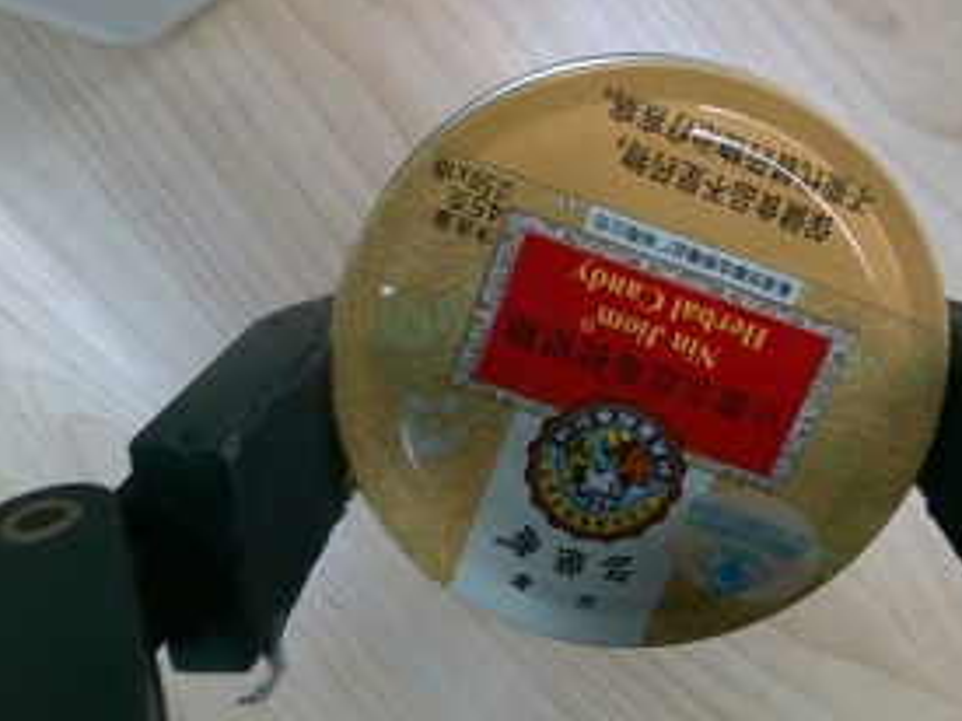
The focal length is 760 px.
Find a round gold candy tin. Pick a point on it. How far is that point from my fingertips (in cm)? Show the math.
Where the fingertips would meet: at (625, 344), depth ≈ 11.2 cm
Round gold candy tin: at (641, 309), depth ≈ 8.0 cm
Ahead = object depth − fingertip depth = 8.0 − 11.2 = -3.2 cm
Right of the fingertips ≈ -0.1 cm
Down from the fingertips ≈ -0.6 cm
Total distance = √(ahead² + right² + down²) = √((-3.2)² + (-0.1)² + (-0.6)²) = 3.3 cm
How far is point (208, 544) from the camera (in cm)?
6.6
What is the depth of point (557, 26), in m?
0.186
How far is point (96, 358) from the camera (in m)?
0.191
